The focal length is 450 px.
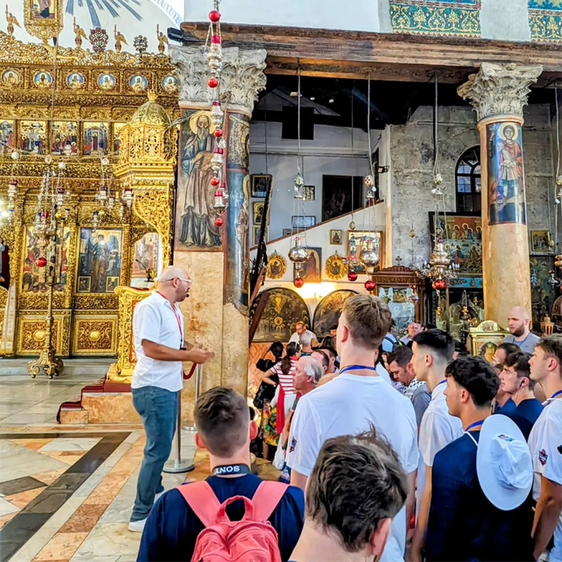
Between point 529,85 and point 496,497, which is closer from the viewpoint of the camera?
point 496,497

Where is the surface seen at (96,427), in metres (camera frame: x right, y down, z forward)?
(-2.85, 2.27, 6.95)

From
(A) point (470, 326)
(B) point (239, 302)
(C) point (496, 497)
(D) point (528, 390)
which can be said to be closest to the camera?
(C) point (496, 497)

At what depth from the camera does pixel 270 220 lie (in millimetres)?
17797

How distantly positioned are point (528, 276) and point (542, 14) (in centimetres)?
543

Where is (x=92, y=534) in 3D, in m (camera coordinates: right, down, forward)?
(-1.44, 1.94, 3.44)

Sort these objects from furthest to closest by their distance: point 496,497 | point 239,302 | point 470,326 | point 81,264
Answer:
point 81,264 > point 470,326 > point 239,302 > point 496,497

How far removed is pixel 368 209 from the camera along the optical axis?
15500 millimetres

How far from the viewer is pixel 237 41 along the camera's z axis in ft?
27.7

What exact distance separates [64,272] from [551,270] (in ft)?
50.7

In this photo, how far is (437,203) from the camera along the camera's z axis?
1320 centimetres

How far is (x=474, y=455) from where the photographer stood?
200 centimetres

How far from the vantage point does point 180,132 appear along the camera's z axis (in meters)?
8.20

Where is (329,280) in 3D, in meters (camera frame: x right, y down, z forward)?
(1.63, -0.03, 15.27)

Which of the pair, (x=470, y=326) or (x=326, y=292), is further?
(x=326, y=292)

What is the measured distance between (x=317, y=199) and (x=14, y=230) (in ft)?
35.3

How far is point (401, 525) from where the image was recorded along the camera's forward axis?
1.84 meters

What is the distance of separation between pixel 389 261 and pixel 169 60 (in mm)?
9312

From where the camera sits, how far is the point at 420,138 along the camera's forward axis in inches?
595

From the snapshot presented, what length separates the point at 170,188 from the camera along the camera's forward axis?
8.20m

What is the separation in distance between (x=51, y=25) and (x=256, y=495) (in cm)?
1274

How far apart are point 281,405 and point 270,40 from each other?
6.96 meters

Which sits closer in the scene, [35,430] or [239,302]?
[35,430]
